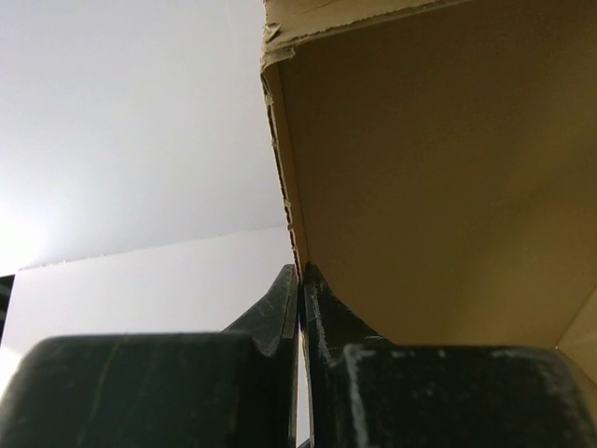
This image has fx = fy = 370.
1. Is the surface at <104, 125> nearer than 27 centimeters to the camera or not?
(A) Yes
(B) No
(B) No
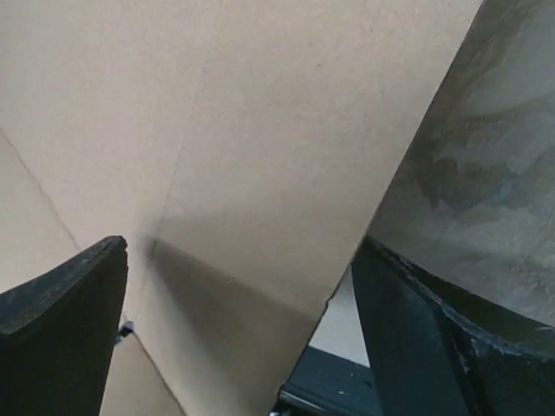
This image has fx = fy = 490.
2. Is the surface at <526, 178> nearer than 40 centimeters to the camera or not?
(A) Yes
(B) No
(A) Yes
